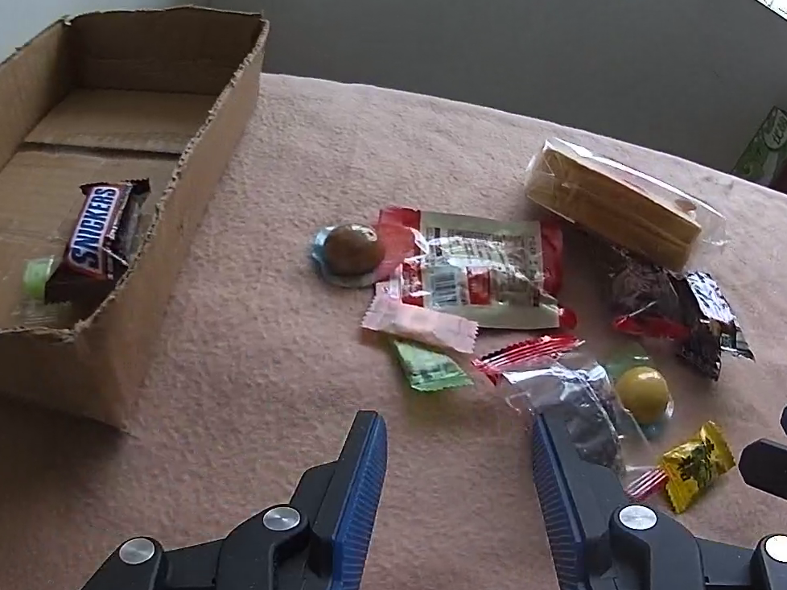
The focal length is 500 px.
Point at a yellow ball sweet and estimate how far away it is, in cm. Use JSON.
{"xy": [640, 388], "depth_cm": 21.7}
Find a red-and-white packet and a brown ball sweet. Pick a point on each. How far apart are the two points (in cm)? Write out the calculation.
Red-and-white packet: pixel (488, 272), depth: about 24.3 cm
Brown ball sweet: pixel (354, 250), depth: about 22.9 cm
Gap across the image: about 6.4 cm
Depth gap = 24.3 - 22.9 = 1.4 cm
Distance = sqrt(gap across the image^2 + depth gap^2) = sqrt(6.4^2 + 1.4^2) = 6.6 cm
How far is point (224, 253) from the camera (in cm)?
21.9
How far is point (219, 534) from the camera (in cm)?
13.9
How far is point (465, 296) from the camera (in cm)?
23.6
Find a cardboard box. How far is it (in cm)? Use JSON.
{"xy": [153, 94], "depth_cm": 28.2}
